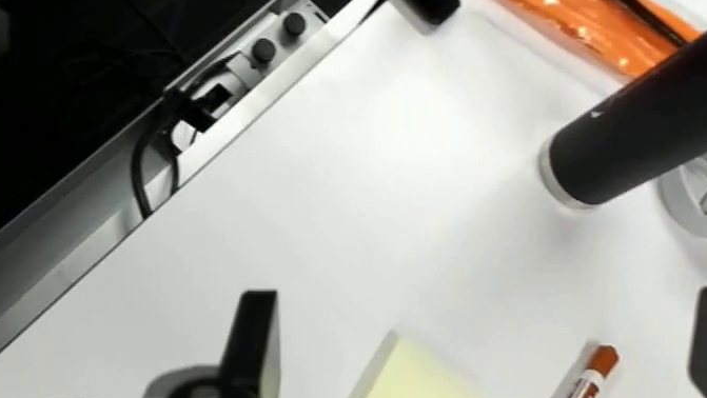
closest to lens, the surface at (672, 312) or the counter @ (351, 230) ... counter @ (351, 230)
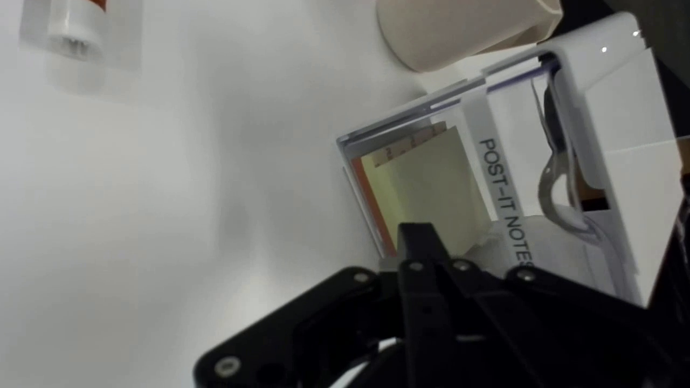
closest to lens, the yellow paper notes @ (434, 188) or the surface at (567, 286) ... surface at (567, 286)
